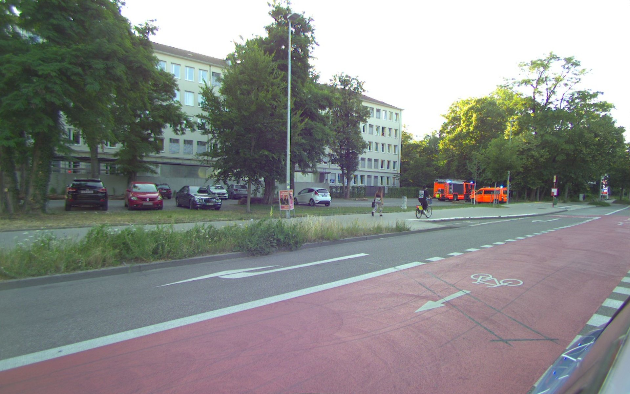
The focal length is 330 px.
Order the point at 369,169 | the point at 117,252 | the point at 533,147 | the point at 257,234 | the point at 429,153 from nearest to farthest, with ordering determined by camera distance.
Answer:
the point at 117,252 < the point at 257,234 < the point at 533,147 < the point at 369,169 < the point at 429,153

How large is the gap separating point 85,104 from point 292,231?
10.2 metres

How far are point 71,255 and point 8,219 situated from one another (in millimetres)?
7671

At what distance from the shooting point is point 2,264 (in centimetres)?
549

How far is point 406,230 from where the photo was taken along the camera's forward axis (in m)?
12.2

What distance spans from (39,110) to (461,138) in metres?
61.2

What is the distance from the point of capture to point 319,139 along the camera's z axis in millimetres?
25947

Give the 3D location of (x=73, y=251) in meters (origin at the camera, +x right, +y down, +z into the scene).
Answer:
(-4.69, 1.10, 6.42)

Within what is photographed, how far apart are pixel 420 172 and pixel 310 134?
4489cm

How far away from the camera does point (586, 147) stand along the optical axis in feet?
148

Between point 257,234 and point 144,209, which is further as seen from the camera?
point 144,209

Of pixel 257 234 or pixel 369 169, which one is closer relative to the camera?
pixel 257 234

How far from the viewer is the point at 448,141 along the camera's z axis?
62.1 m

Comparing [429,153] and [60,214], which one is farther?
[429,153]

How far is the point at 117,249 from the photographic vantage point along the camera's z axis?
672 cm

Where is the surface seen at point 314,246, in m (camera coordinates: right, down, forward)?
(0.12, 1.43, 9.17)

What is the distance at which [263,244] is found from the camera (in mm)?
8035

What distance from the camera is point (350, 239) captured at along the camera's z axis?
1017cm

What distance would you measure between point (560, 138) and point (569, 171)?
6.42 meters

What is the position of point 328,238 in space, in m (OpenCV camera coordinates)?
(0.53, 1.30, 9.76)

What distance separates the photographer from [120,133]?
2726 centimetres

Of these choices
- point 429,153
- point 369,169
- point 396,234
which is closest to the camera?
point 396,234

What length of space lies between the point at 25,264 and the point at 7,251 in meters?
0.94
